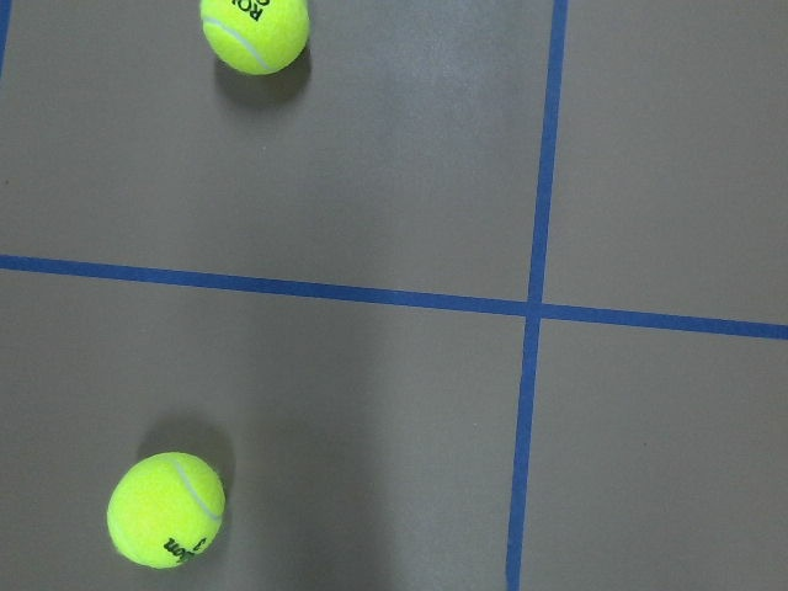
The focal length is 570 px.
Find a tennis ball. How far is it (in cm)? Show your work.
Position in the image: (165, 510)
Edge pixels: (114, 492), (218, 527)
Size in pixels = sqrt((218 - 114)^2 + (527 - 492)^2) = 110 px
True size: about 6.5 cm
Depth = focal length * true size / size in pixels = 570 * 6.5 / 110 = 33.7 cm
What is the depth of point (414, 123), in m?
0.399
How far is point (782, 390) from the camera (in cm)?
38.5
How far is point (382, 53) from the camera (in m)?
0.402
